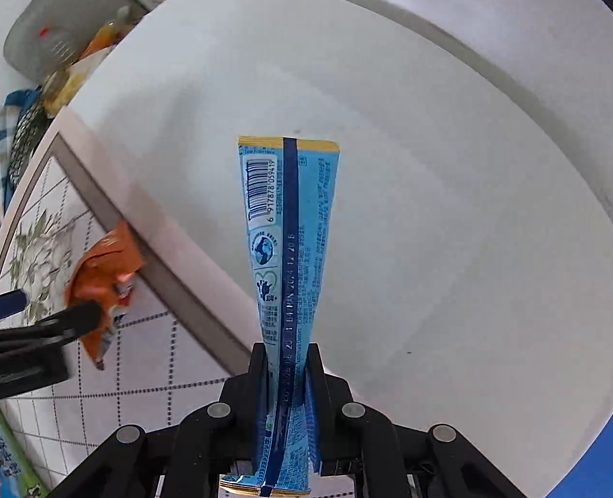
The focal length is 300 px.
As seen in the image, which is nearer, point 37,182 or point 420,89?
point 420,89

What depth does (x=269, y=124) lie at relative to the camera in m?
0.213

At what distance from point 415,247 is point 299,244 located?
0.121 m

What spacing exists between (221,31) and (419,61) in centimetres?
19.1

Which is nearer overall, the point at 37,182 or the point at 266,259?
the point at 266,259

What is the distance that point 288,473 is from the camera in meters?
0.091

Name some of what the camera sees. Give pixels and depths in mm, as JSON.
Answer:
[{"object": "long blue plastic packet", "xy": [289, 238], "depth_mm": 95}]

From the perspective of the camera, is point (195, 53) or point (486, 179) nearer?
point (486, 179)

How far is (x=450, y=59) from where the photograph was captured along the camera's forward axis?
0.206 meters

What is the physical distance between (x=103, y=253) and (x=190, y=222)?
7.0cm

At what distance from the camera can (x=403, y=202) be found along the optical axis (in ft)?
0.640

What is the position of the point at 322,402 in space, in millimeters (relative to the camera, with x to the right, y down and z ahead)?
(5, 43, 76)

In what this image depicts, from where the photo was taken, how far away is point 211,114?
0.725 feet

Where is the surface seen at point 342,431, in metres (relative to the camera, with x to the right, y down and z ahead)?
(0.010, 0.047, 0.067)

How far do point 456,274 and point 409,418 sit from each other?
0.105 m

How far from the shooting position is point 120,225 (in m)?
0.190

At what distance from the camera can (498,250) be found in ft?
0.601

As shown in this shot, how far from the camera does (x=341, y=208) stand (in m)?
0.199
